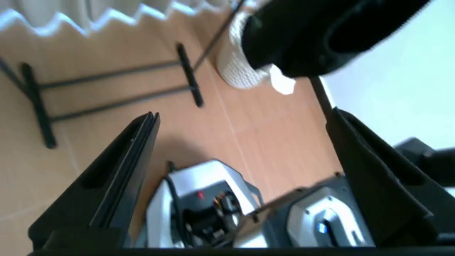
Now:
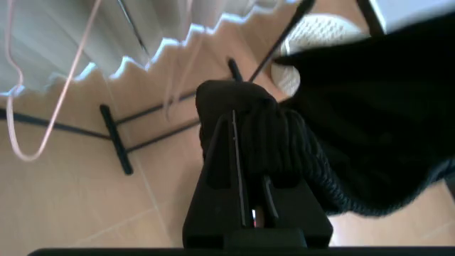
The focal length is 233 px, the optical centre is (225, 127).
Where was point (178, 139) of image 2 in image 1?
[117, 114]
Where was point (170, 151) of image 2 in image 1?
[106, 125]
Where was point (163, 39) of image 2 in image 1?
[111, 9]
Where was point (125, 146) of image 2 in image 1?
[49, 114]
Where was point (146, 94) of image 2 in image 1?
[83, 61]
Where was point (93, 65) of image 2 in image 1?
[15, 14]
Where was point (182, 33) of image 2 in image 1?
[131, 9]
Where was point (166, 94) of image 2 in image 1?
[108, 65]
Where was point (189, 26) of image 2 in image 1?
[139, 4]
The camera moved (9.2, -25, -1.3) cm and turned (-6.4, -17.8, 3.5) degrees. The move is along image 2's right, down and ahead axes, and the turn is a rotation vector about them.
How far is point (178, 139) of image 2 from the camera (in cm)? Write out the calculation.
In image 1: (117, 114)
Lens distortion: small
Without the rotation = (117, 114) rotated by (6.4, 17.8, -3.5) degrees = (194, 94)
Disparity in y = 94 - 139 = -45 px
Pixels from centre = 94 - 127 = -33 px
Depth = (focal length * move down - pixels from centre * move ahead) / disparity = (233 * (-25) - (-33) * (-1.3)) / (-45) = (-5825 - 42.9) / (-45) = -5867.9 / (-45) = 130.4 cm
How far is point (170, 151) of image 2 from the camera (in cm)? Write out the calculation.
In image 1: (106, 125)
Lens distortion: small
Without the rotation = (106, 125) rotated by (6.4, 17.8, -3.5) degrees = (186, 105)
Disparity in y = 105 - 151 = -46 px
Pixels from centre = 105 - 127 = -22 px
Depth = (focal length * move down - pixels from centre * move ahead) / disparity = (233 * (-25) - (-22) * (-1.3)) / (-46) = (-5825 - 28.6) / (-46) = -5853.6 / (-46) = 127.3 cm
